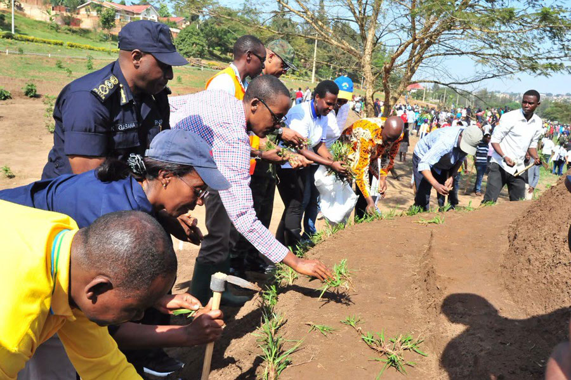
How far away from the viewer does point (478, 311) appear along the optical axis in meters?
2.94

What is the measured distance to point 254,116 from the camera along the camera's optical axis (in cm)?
340

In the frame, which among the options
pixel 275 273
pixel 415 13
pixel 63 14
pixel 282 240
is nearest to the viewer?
pixel 275 273

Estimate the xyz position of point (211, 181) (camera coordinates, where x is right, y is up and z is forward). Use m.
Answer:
(-0.38, 0.04, 2.33)

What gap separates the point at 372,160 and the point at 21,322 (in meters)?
4.79

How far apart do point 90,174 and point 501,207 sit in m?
4.52

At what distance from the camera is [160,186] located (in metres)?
2.31

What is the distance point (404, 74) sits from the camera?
7.87 metres

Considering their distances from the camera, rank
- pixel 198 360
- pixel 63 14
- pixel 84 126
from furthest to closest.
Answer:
pixel 63 14, pixel 198 360, pixel 84 126

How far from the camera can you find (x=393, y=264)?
3.96 meters

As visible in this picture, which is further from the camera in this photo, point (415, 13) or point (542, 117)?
point (542, 117)

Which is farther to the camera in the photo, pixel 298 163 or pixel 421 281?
pixel 298 163

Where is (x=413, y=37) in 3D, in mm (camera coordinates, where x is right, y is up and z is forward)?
(1954, 2337, 6941)

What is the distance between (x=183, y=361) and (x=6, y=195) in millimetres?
2106

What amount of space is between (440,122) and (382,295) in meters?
19.5

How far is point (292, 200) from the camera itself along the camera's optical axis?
522 centimetres

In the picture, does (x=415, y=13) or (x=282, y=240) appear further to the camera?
(x=415, y=13)

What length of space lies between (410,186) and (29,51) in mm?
31958

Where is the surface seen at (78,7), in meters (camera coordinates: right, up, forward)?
(-28.68, 25.21, 62.88)

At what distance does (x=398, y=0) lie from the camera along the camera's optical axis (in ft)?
22.7

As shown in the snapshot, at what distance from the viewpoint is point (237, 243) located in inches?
190

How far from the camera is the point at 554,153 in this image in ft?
58.9

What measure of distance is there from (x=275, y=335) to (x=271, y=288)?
0.76 metres
